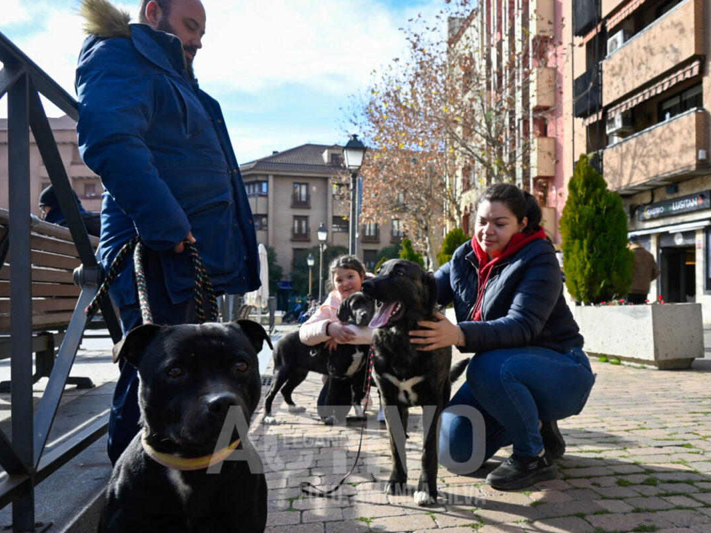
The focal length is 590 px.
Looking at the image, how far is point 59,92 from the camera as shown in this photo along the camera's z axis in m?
2.90

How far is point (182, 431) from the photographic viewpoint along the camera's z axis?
1899mm

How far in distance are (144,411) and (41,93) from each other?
5.71 feet

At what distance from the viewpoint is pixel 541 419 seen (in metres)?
3.63

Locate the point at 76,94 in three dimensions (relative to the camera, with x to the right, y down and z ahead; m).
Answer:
(-1.26, -0.78, 2.63)

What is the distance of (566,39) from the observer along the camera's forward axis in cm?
2483

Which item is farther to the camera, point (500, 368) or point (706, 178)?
point (706, 178)

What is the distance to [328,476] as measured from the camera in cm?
370

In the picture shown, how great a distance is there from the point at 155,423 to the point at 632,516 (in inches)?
92.5

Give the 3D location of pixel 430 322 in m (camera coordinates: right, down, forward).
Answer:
(0.41, 0.31, 3.25)

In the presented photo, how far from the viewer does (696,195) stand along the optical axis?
59.8 ft

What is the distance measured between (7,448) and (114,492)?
600 millimetres

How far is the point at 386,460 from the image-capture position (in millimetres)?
4048

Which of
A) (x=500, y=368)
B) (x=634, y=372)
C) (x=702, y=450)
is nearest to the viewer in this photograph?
(x=500, y=368)

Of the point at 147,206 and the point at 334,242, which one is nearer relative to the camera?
the point at 147,206

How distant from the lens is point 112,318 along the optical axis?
3.39m

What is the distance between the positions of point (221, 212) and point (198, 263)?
1.40 feet

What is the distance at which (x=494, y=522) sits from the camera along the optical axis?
2.87 m

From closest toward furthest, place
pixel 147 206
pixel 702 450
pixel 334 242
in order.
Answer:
1. pixel 147 206
2. pixel 702 450
3. pixel 334 242

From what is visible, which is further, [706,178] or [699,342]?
[706,178]

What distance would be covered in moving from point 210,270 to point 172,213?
1.57 feet

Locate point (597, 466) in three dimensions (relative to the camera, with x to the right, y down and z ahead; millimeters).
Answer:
(1540, 1276, 3778)

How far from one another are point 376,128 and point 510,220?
22735 millimetres
